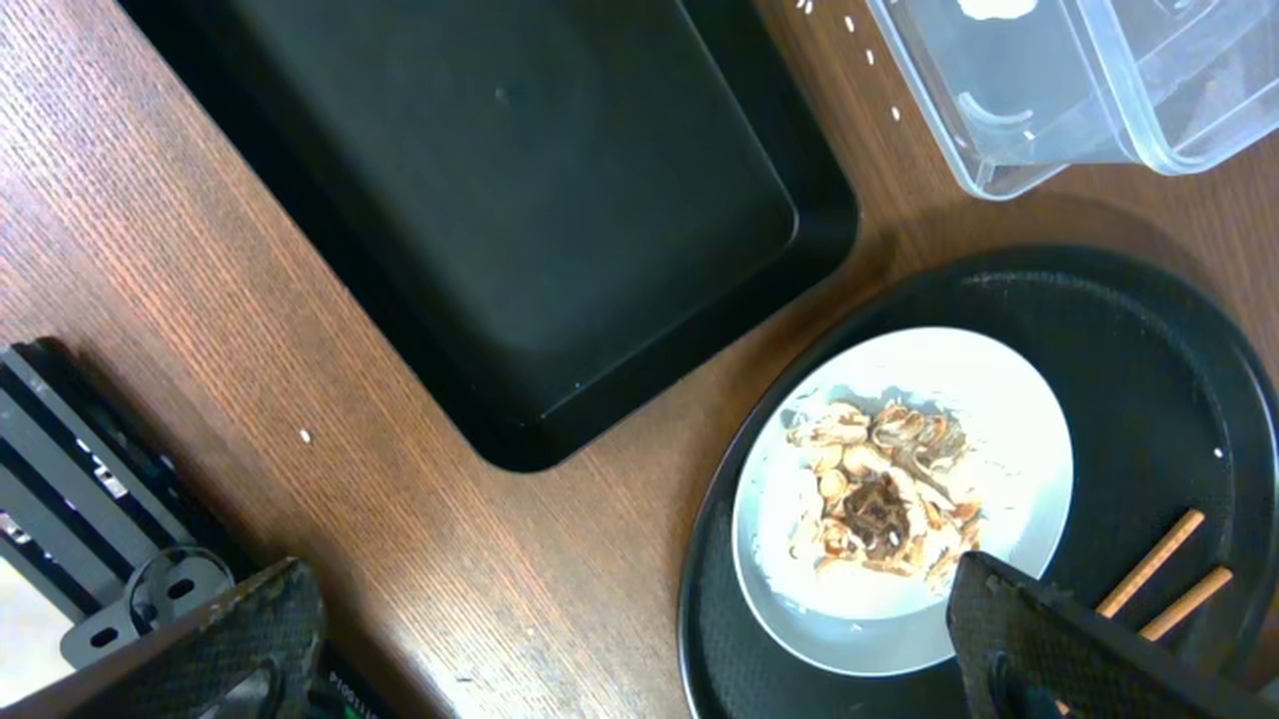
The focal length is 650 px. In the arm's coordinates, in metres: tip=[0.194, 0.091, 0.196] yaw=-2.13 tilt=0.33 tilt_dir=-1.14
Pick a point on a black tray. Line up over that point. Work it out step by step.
Black tray: pixel (548, 168)
Going straight down, the gripper lands at: (555, 351)
Gap right in the image ≈ -0.002 m
Gap up in the image ≈ 0.081 m
Image right, in the arm's axes = (cos(yaw), sin(yaw)) = (cos(-2.13), sin(-2.13)) = (-0.531, -0.848)
Image up, in the arm's axes = (-sin(yaw), cos(yaw)) = (0.848, -0.531)
Move = gap right × image right + gap up × image up = -0.002 × (-0.531, -0.848) + 0.081 × (0.848, -0.531) = (0.070, -0.041) m
Goal = tip + move = (0.194, 0.091) + (0.070, -0.041) = (0.264, 0.050) m
Distance to move = √(0.070² + (-0.041)²) = 0.081 m
Lined up already (within 0.02 m)? 0.081 ≥ 0.02, so no
